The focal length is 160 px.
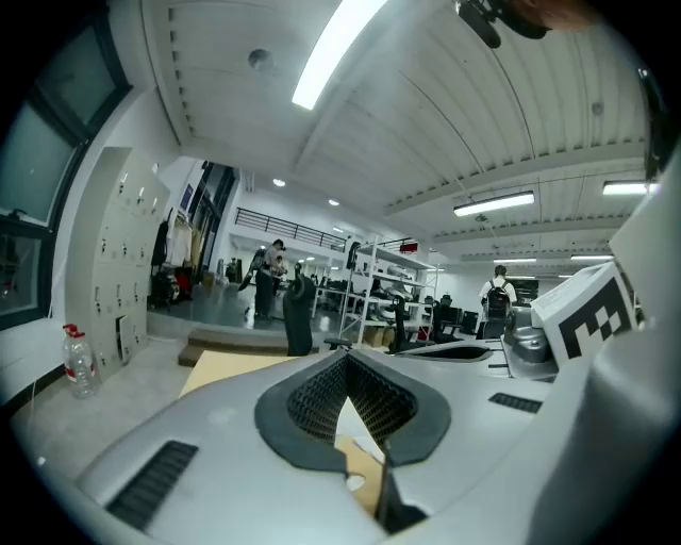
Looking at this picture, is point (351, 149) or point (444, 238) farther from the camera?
point (444, 238)

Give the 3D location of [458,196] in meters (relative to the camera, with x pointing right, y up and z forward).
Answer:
(1.793, 1.192, 2.094)

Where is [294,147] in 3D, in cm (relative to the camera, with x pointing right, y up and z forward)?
(-66.2, 165.3, 177.4)

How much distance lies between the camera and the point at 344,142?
162.6cm

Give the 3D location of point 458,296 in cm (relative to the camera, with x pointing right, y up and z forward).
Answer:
(416.8, -90.4, 515.8)

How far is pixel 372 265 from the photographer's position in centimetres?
231.7

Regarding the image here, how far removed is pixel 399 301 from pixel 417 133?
1.987 meters

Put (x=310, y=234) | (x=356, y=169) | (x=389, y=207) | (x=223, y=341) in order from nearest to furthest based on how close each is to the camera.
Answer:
1. (x=223, y=341)
2. (x=356, y=169)
3. (x=389, y=207)
4. (x=310, y=234)

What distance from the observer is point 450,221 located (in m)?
2.959

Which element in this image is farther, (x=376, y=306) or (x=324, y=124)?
(x=376, y=306)

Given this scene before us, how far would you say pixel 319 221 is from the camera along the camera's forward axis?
565.8 centimetres

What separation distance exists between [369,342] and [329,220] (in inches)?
178.23

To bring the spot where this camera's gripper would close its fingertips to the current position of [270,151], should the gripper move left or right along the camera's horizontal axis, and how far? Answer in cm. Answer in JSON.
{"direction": "left", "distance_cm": 104.5}

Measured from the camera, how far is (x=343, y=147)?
1719 mm

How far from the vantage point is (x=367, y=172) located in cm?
214.4

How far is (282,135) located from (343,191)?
50.62 inches

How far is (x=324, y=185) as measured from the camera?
240.3 centimetres

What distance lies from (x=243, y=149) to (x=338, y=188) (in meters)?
1.606

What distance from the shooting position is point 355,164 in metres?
1.996

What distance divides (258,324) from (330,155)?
2694mm

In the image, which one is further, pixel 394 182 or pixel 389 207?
pixel 389 207

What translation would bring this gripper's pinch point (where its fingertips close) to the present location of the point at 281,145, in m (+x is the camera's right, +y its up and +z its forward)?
(-0.842, 1.739, 1.628)

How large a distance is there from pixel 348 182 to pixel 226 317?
2.974 m

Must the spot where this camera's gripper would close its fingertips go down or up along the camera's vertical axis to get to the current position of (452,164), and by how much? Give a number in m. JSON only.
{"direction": "up", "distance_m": 1.392}

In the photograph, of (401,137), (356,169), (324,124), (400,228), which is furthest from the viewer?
(400,228)

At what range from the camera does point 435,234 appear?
12.373ft

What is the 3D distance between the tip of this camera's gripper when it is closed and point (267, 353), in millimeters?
2212
